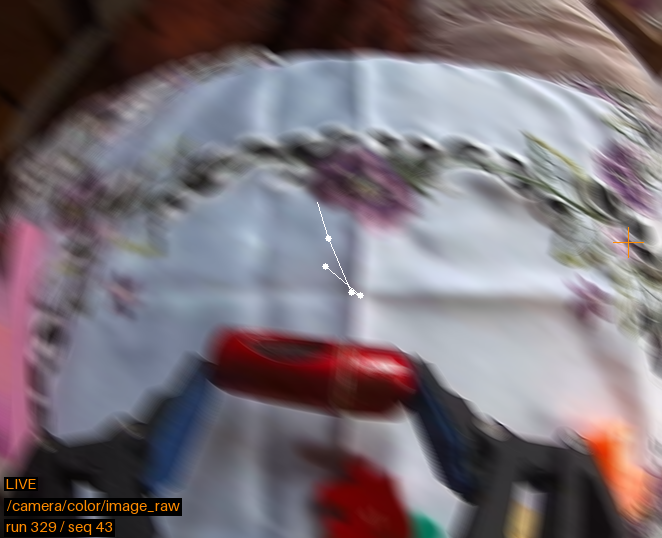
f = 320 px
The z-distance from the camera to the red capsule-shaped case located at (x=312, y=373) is 100 mm.
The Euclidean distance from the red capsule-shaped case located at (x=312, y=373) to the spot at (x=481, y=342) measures 86 mm.
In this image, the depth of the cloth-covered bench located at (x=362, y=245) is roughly 160 mm.
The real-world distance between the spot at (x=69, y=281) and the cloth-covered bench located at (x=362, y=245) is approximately 207 mm.
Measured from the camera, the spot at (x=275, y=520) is 113 mm away.
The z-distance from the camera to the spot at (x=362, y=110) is 195 mm.
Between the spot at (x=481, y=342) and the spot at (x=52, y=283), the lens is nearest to the spot at (x=481, y=342).
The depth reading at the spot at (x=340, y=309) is 150 mm.
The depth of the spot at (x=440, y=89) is 201 mm.
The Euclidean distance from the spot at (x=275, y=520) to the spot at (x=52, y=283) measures 225 mm.
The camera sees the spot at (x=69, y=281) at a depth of 176 mm.
